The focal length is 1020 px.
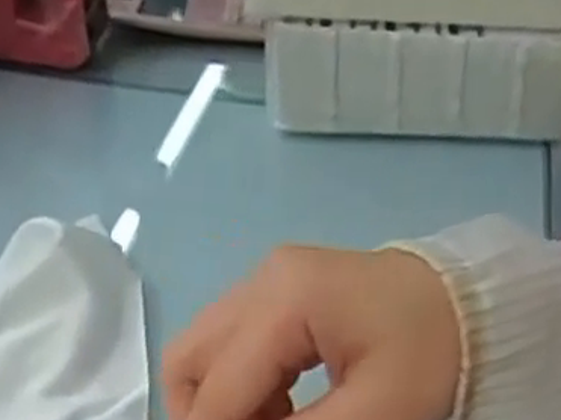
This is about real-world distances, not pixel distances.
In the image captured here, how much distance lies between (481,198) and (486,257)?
0.33 metres

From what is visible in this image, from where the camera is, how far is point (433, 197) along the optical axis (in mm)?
641

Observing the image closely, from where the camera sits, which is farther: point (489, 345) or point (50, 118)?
point (50, 118)

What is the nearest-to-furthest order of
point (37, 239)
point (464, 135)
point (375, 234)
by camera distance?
point (37, 239)
point (464, 135)
point (375, 234)

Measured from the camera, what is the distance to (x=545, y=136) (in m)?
0.59

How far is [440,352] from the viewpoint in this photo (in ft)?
0.97

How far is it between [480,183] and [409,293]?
34.3 cm

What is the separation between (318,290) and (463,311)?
45 millimetres

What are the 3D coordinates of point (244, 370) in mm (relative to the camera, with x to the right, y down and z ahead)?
(-11, 49, 312)

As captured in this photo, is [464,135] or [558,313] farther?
[464,135]

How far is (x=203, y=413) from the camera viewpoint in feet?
1.03

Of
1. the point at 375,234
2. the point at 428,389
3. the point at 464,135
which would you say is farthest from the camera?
the point at 375,234

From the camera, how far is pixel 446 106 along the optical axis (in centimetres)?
57.8

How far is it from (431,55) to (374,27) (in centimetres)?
3.6

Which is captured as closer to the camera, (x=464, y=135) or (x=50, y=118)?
(x=464, y=135)

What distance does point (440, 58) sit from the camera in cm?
56.7

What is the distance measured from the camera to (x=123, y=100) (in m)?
0.66

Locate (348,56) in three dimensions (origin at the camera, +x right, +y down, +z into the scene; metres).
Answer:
(0.038, -0.084, 0.559)

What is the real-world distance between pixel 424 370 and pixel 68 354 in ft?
0.58

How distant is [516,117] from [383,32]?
0.307 feet

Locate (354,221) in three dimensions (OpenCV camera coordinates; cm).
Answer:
(4.8, 0.7, 65.5)

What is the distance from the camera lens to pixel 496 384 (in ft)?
1.00

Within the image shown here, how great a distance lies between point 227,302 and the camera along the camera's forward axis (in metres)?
0.33
